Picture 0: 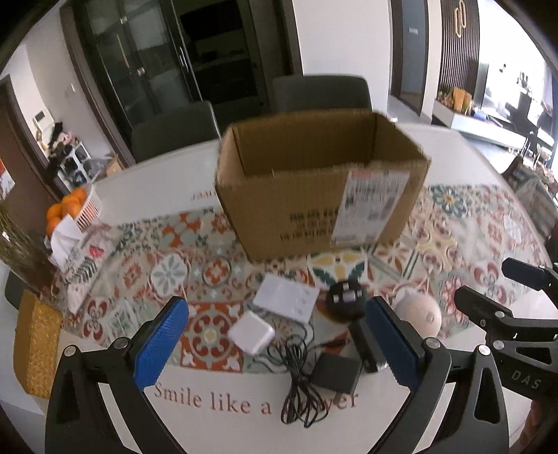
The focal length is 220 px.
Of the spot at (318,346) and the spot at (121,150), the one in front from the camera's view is the spot at (318,346).
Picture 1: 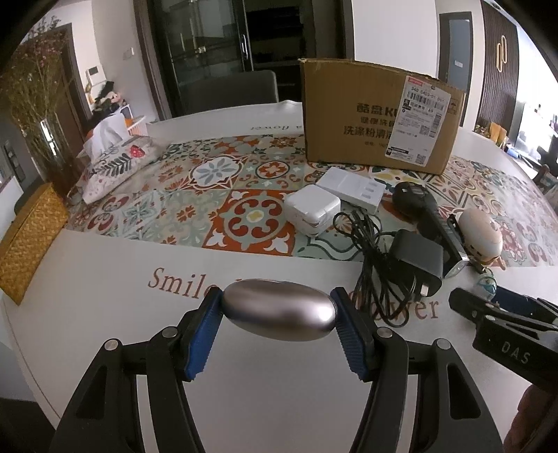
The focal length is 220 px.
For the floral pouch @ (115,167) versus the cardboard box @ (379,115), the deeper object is the floral pouch.
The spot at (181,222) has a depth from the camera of 24.6 cm.
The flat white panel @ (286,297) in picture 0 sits 26.6 cm from the camera.
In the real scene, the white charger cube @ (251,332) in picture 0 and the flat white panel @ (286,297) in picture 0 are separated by 6.4 cm, point to point.
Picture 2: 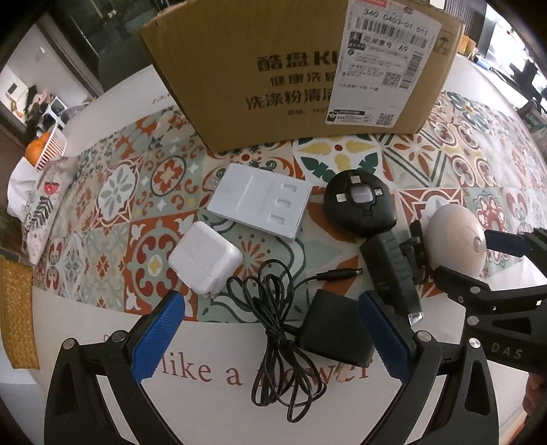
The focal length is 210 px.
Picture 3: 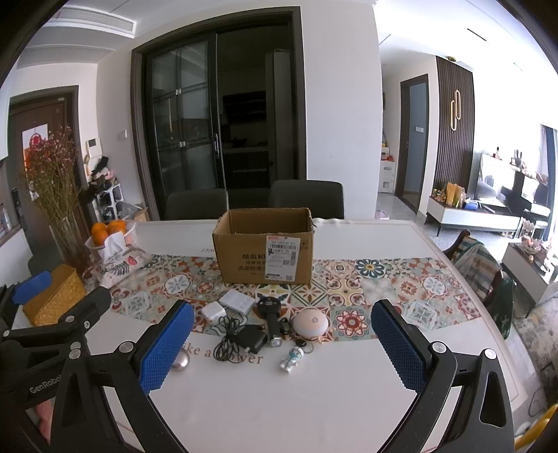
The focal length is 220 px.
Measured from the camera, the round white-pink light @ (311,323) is 40.1 cm away.
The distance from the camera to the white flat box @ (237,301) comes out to 48.2 cm.
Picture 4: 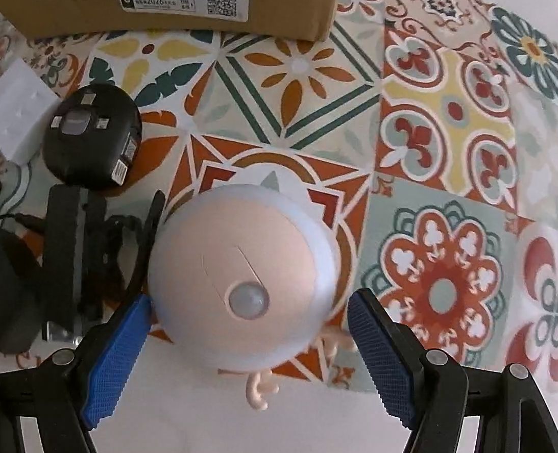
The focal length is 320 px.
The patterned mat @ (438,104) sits 15.0 cm from the camera.
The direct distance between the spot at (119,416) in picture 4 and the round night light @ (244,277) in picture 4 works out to 10.7 cm.
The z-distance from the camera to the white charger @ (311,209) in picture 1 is 19.5 cm.
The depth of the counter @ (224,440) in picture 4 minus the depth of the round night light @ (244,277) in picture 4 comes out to 2.4 cm.
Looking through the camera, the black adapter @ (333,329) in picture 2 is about 11.7 cm away.
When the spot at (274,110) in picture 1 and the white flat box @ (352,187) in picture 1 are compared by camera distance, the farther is the spot at (274,110) in picture 1.
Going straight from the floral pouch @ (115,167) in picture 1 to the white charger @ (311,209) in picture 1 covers 39.0 cm.
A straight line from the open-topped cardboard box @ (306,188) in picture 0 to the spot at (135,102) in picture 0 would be 179.0 cm long.
